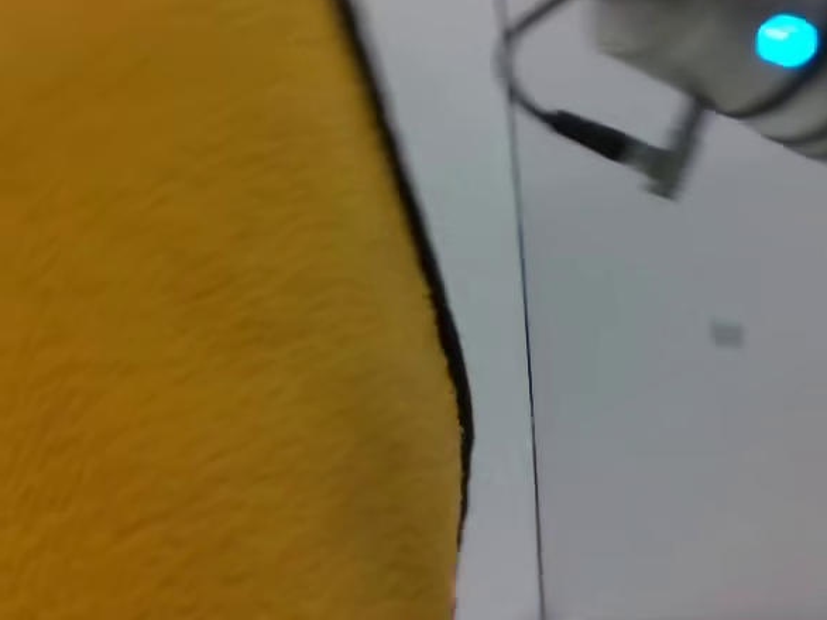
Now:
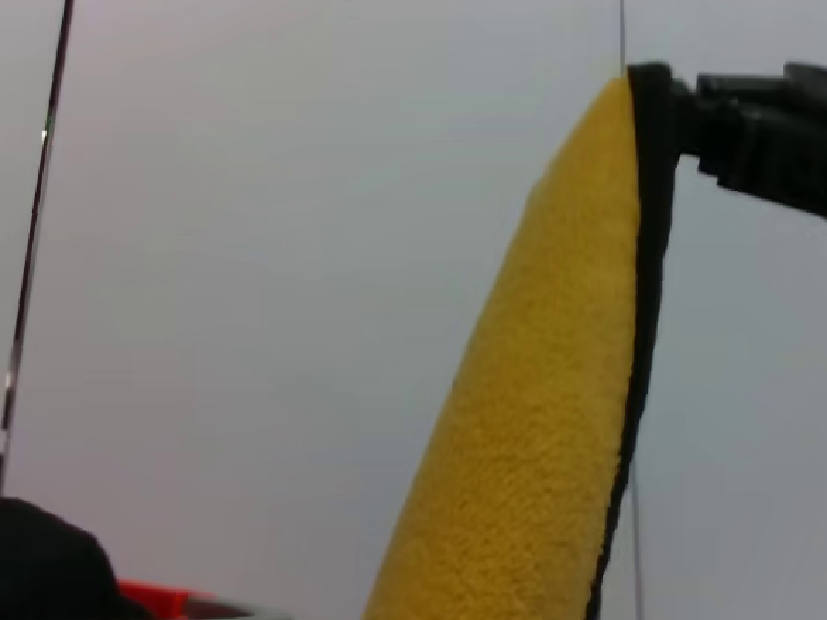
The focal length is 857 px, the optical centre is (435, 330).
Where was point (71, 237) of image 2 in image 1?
out of view
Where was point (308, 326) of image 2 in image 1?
out of view
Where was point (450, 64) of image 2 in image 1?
out of view
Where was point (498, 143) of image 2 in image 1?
out of view
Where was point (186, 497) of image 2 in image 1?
out of view
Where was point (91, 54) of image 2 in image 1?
out of view
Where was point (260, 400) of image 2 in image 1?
out of view
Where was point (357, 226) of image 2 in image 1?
out of view
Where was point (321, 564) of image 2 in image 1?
out of view
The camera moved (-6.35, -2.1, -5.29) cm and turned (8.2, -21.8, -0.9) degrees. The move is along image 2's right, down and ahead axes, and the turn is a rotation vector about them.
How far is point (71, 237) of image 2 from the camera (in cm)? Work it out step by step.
In image 1: out of view, so can't triangulate
Depth by eye ≈ 43.0 cm
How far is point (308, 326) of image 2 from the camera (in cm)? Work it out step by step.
In image 1: out of view, so can't triangulate
Depth by eye ≈ 47.2 cm
